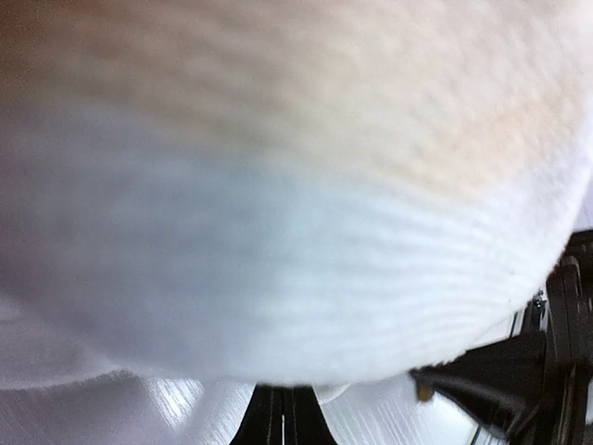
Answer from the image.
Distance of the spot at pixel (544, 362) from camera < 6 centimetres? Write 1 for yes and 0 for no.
0

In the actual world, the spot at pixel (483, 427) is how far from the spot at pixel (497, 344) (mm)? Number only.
57

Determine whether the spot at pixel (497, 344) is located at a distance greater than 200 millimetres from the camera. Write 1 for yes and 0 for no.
0

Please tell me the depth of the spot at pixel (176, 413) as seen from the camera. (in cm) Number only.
9.1

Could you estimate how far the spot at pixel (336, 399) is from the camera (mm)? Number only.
134

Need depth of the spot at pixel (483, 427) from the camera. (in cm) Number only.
13.8

